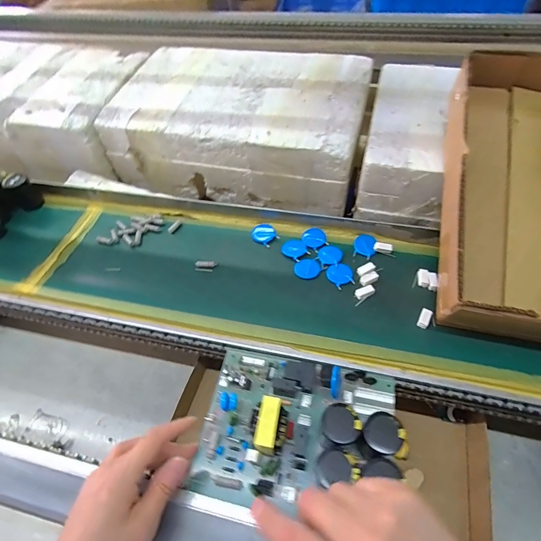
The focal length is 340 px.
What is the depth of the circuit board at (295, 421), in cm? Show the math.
Edges: (203, 418), (406, 456)
Physical size ≈ 19.6 cm
Size in the image = √((406 − 203)² + (456 − 418)²) = 207 px
Distance = focal length × physical size / size in the image = 340 × 19.6 / 207 = 32.2 cm
